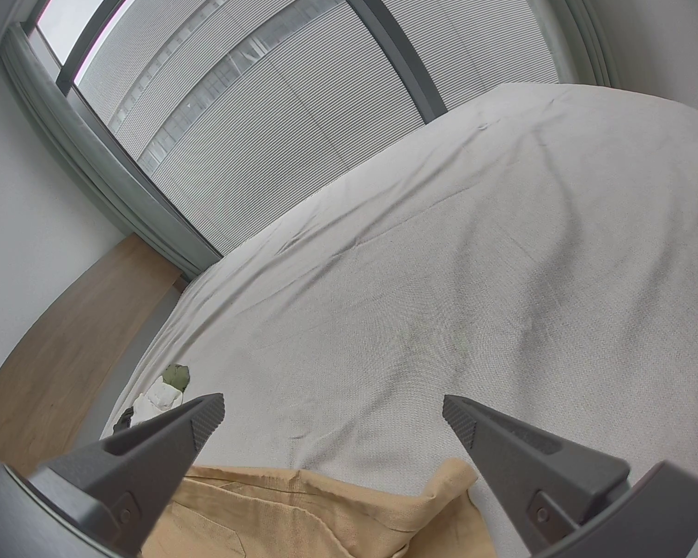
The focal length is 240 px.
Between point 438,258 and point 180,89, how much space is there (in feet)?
4.520

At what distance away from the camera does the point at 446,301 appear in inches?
9.69

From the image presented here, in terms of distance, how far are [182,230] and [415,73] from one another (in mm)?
1364

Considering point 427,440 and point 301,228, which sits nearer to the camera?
point 427,440

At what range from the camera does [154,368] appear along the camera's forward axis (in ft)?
2.053

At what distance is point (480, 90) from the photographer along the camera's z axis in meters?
0.817

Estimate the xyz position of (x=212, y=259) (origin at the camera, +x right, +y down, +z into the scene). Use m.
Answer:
(-0.782, -0.115, 1.247)

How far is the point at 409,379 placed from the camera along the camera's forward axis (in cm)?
20.8

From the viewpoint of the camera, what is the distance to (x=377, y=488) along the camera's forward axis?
14.8cm

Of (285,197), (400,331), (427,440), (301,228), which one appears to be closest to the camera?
(427,440)

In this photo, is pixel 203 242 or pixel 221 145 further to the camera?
pixel 203 242

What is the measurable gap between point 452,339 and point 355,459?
0.138 metres

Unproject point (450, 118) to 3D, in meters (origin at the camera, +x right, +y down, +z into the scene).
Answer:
(0.377, -0.581, 0.739)

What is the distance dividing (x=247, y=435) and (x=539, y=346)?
33.3 centimetres

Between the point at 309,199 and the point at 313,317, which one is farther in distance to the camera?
the point at 309,199

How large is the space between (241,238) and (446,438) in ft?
4.437

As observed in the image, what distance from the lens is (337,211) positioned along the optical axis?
0.639m

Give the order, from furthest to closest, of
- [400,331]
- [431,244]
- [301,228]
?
[301,228] → [431,244] → [400,331]

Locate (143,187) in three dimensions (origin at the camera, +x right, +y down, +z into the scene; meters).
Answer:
(-1.101, -0.503, 0.977)

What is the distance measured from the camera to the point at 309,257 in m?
0.519

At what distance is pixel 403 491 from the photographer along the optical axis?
0.138 metres

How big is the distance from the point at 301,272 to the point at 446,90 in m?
1.012

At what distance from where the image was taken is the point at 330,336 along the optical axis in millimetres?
309
